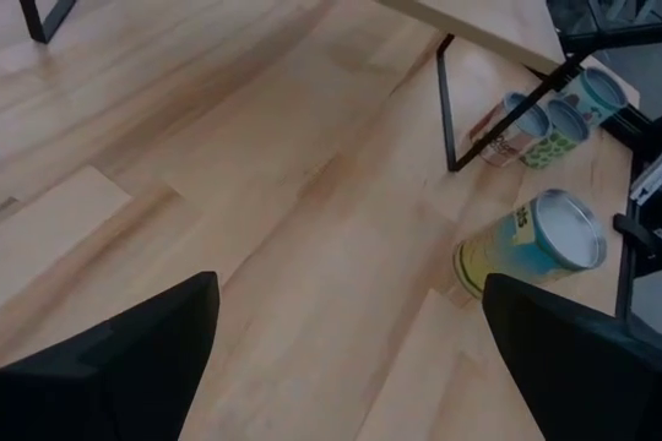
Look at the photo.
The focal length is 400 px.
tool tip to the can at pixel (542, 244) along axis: 17.2 centimetres
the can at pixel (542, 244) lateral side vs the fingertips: right
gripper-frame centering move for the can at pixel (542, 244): 15.1 centimetres to the right, 5.8 centimetres down
